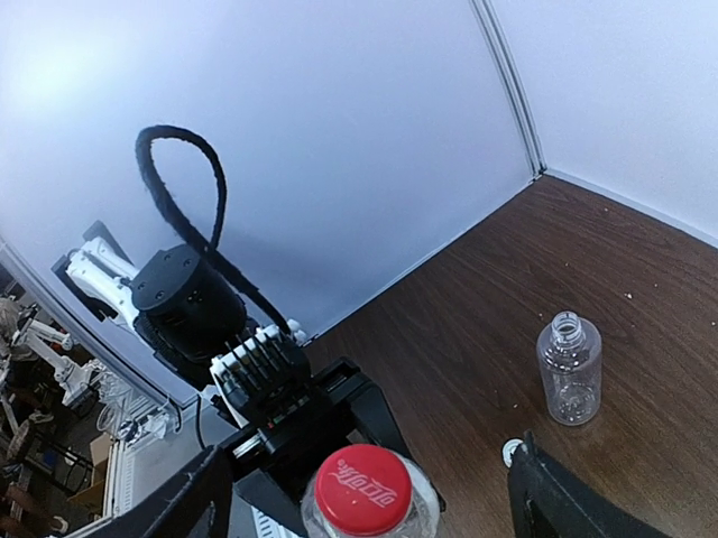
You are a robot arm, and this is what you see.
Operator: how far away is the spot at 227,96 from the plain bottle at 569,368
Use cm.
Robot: around 60.5 cm
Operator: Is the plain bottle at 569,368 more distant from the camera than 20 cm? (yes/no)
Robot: yes
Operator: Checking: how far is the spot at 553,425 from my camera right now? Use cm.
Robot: around 40.1 cm
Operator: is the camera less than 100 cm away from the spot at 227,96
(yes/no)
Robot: yes
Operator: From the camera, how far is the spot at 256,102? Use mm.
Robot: around 570 mm
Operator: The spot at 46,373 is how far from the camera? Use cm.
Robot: around 260.9 cm
